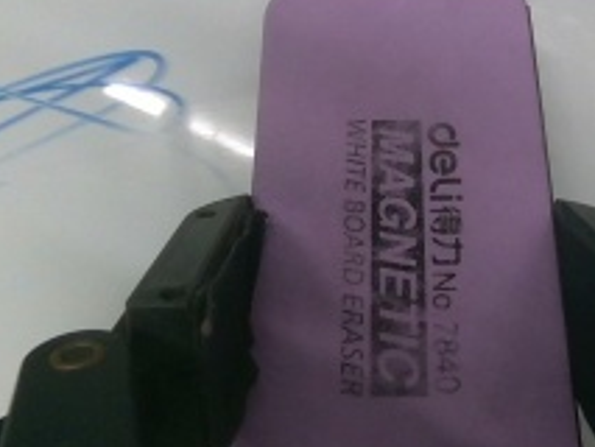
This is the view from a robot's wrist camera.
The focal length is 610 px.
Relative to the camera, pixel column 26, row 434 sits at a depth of two inches.
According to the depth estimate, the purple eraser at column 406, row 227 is three inches from the camera.
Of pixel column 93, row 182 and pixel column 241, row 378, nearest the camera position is pixel column 241, row 378.
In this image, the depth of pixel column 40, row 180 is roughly five inches.
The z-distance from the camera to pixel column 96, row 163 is six inches.
